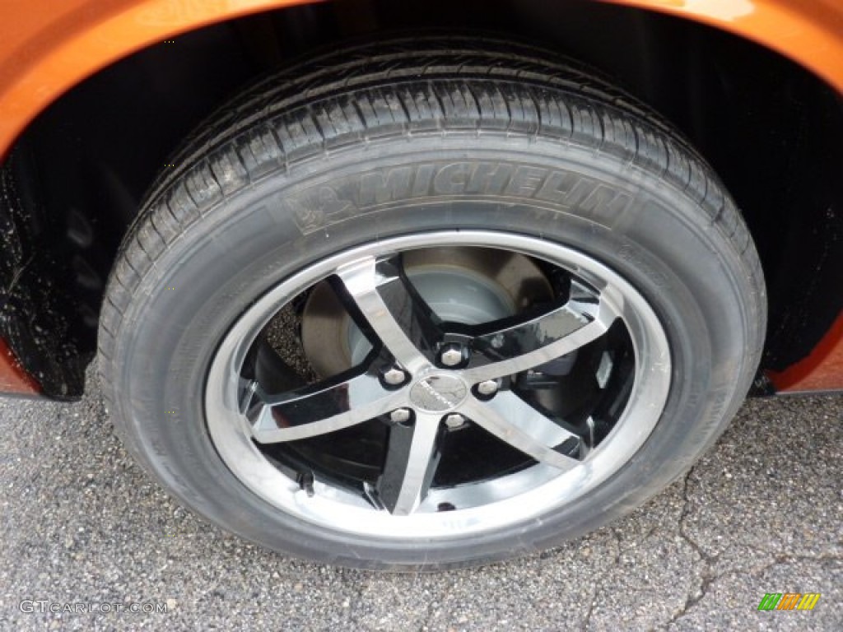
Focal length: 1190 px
Distance between the wheel rim lip located at (x=497, y=506) and the tire located at (x=428, y=311) please
Report lengths in metres. Return JSON. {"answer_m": 0.28}
Compute the depth of the wheel center cap in camera coordinates. Report lengths in metres. Return JSON. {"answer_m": 1.33}
Work out how far the tire located at (x=428, y=311) is from the camera's viewpoint. Report lengths in metres. Return JSON. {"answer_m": 1.32}
Where along the depth axis is the black rubber tire located at (x=388, y=140), counting from the camera? Report lengths in metres. Return JSON. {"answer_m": 1.12}
Distance from the surface at (x=23, y=197) to the brake rotor located at (x=438, y=287)? Report lengths in metres. Return JSON. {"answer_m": 0.48}
